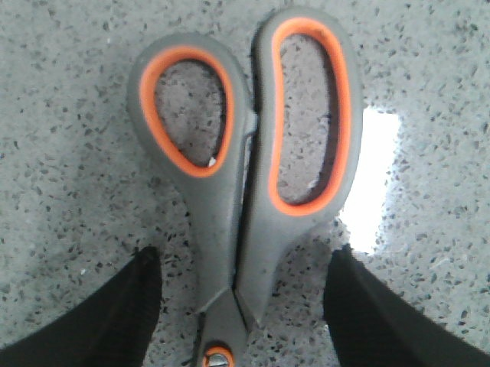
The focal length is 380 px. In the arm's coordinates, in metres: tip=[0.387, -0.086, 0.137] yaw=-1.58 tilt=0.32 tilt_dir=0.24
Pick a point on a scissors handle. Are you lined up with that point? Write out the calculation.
Scissors handle: pixel (274, 222)
Going straight down, the gripper lands at: (245, 266)
Offset right in the picture ≈ 0.009 m
Offset up in the picture ≈ 0.015 m
Picture right, in the arm's axes = (cos(yaw), sin(yaw)) = (cos(-1.58), sin(-1.58)) = (-0.009, -1.000)
Picture up, in the arm's axes = (-sin(yaw), cos(yaw)) = (1.000, -0.009)
Move = offset right * picture right + offset up * picture up = 0.009 * (-0.009, -1.000) + 0.015 * (1.000, -0.009) = (0.015, -0.009) m
New position = tip + move = (0.387, -0.086) + (0.015, -0.009) = (0.402, -0.095) m
Distance to move = sqrt(0.015^2 + (-0.009)^2) = 0.017 m
Lined up (within 0.02 m)? 0.017 < 0.02, so yes
